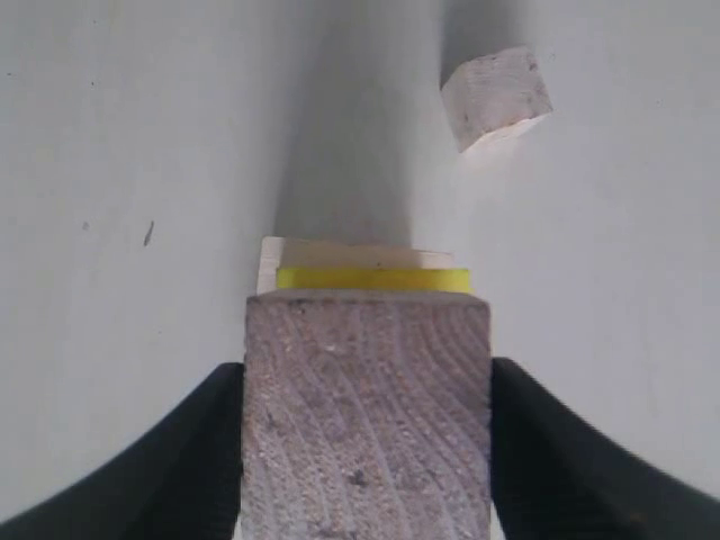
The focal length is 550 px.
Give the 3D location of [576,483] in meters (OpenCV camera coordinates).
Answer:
(0.030, 0.032, 0.077)

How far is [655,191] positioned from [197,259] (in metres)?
0.27

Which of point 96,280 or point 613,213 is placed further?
point 613,213

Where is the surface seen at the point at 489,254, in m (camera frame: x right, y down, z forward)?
(0.077, 0.003, 0.324)

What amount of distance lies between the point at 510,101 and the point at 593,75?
0.297 ft

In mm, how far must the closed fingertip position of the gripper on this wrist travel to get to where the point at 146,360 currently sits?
213

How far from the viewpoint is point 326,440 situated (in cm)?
8.5

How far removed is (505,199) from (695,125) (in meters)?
0.13

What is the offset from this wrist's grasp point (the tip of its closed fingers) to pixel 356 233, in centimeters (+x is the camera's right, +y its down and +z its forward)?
(-0.2, -4.3, 19.6)

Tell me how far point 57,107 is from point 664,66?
0.36m

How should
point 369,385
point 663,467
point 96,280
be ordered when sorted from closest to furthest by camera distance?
point 369,385 < point 96,280 < point 663,467

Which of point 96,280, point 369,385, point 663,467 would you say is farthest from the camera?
point 663,467

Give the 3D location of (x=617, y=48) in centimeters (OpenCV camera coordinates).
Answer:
(16.1, -12.4, 34.6)

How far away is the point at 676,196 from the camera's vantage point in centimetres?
34.2

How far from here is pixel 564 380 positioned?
12.72 inches

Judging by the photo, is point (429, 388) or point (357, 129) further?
point (357, 129)

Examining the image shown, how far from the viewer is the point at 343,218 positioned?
31.6 cm

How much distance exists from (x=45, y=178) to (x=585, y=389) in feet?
1.06

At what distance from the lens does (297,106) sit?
319 millimetres

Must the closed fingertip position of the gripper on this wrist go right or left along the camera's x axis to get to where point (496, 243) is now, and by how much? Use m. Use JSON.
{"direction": "right", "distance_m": 0.080}

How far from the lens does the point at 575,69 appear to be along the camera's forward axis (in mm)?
341

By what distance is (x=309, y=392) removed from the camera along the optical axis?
0.317 feet

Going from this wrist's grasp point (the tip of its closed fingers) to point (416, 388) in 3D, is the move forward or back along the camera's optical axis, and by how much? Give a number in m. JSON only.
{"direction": "back", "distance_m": 0.024}

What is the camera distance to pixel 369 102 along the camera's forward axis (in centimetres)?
32.4

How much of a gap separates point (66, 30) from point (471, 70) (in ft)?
0.73

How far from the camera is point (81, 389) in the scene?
293 mm

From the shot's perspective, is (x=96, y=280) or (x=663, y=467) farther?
(x=663, y=467)
